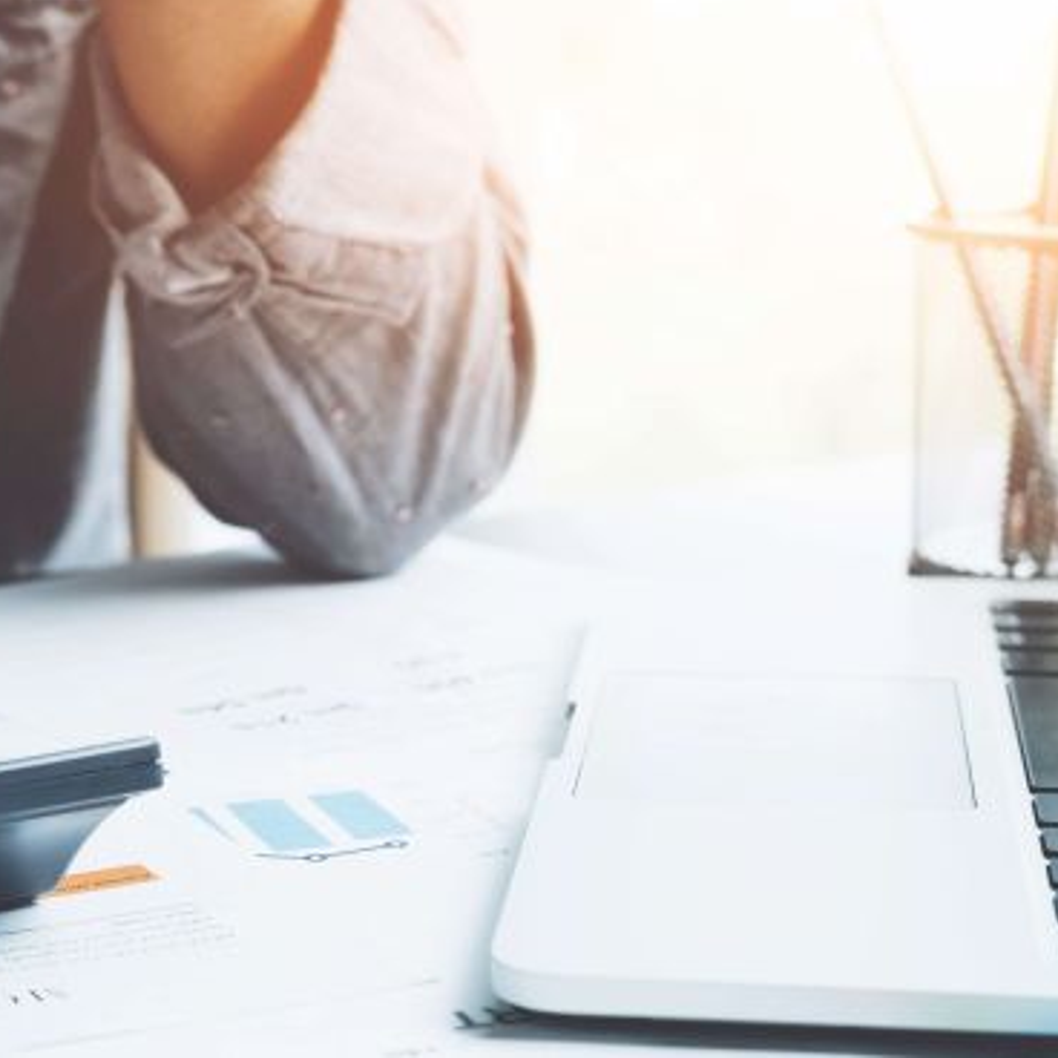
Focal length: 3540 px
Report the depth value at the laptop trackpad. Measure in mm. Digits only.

746

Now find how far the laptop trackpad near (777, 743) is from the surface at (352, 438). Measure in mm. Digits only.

273

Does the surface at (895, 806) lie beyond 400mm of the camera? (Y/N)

Y

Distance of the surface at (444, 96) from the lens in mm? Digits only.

996

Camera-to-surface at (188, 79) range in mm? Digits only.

969

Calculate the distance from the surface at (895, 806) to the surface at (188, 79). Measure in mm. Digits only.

353

